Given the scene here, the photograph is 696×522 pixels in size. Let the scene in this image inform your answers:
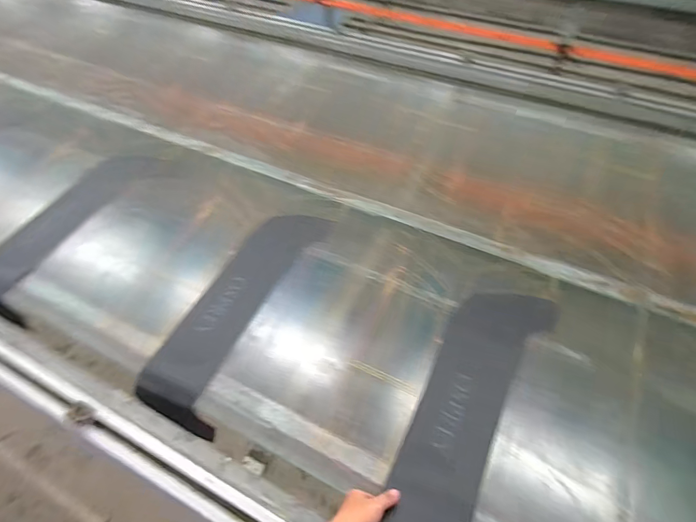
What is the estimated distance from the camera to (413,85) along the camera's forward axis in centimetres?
133.3

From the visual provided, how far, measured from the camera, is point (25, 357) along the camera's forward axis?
0.81m

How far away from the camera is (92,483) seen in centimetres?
132.0

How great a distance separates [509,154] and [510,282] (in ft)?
1.59

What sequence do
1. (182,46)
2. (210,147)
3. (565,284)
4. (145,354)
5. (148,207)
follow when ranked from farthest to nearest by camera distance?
(182,46), (210,147), (148,207), (565,284), (145,354)

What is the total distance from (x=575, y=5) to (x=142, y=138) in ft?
6.09

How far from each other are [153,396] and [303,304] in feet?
1.12

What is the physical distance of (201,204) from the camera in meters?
1.02

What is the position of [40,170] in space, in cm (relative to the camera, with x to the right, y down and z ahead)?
(-90.7, -26.8, 116.9)

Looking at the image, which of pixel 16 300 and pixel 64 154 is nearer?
pixel 16 300

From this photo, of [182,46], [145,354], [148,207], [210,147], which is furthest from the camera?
[182,46]

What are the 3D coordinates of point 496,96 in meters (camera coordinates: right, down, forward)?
(0.483, -0.536, 1.323)

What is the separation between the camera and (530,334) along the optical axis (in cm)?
80.0

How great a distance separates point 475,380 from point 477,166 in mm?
614

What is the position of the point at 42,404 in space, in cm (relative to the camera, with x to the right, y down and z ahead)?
(-53.0, 24.9, 69.3)

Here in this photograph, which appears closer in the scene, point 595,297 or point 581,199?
point 595,297

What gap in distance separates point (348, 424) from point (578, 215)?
28.72 inches

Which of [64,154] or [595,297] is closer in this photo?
[595,297]

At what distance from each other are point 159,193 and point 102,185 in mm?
147

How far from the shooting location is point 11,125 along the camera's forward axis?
1197mm

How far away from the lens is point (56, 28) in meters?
1.68

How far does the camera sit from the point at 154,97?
51.55 inches

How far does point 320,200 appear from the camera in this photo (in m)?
1.02
